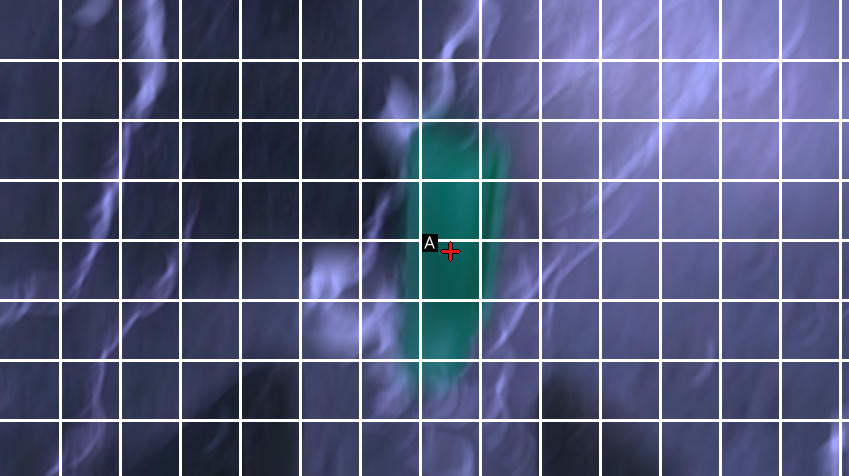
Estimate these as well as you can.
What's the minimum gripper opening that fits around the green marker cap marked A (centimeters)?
1.4 cm.
